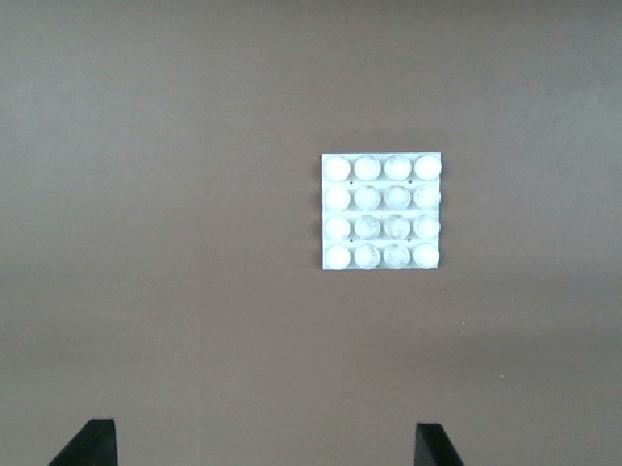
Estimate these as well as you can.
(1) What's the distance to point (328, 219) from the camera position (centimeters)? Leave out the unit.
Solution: 55.9
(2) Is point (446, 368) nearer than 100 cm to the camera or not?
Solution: Yes.
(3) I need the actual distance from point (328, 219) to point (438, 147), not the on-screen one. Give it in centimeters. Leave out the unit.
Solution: 14.3
